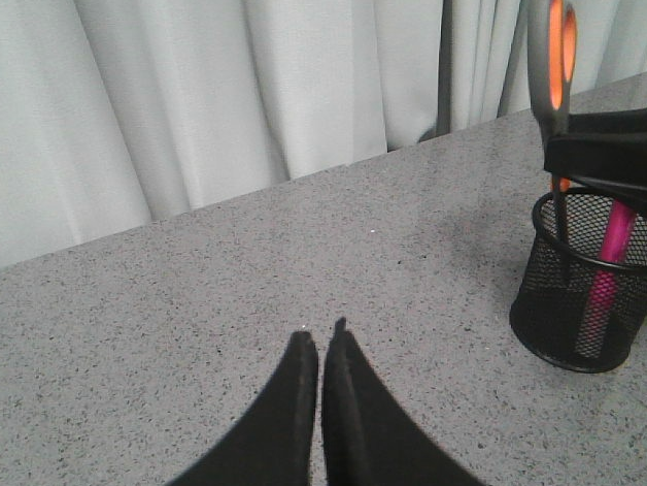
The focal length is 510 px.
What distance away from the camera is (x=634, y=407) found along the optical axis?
32.8cm

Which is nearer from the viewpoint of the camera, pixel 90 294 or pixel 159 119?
pixel 90 294

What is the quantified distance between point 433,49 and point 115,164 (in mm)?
383

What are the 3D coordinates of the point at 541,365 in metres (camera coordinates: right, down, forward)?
(0.150, 0.084, 0.356)

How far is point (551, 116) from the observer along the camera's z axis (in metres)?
0.284

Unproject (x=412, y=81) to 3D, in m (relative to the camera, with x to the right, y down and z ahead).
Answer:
(0.109, -0.199, 0.619)

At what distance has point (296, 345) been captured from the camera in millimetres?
103

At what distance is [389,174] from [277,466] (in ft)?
1.706

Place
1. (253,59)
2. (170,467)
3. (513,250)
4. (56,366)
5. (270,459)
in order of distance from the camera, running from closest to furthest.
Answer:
(270,459) < (170,467) < (56,366) < (513,250) < (253,59)

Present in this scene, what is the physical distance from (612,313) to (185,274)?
32.3 centimetres

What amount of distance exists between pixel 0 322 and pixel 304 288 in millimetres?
239

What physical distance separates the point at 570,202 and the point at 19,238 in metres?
0.468

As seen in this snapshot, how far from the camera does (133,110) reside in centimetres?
46.7

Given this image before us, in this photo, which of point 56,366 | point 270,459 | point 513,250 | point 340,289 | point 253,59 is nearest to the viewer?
point 270,459

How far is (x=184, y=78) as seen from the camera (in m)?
0.445

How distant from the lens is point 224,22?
1.475ft

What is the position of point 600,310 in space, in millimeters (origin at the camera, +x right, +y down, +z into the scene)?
(173, 42, 322)

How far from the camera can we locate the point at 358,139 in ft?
1.908

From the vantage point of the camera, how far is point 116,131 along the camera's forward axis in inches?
17.66

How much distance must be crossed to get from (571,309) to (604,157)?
0.105 metres

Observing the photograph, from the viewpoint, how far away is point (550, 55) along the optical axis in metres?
0.267

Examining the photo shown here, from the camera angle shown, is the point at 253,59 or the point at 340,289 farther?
the point at 253,59

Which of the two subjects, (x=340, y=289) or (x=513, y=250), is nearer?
(x=340, y=289)
